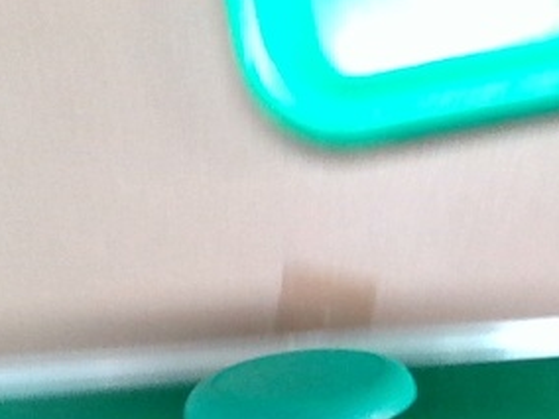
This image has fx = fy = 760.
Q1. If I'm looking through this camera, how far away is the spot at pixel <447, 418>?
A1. about 159 mm

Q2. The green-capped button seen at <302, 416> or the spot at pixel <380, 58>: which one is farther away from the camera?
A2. the spot at pixel <380, 58>

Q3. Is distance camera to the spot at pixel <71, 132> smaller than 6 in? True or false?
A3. false

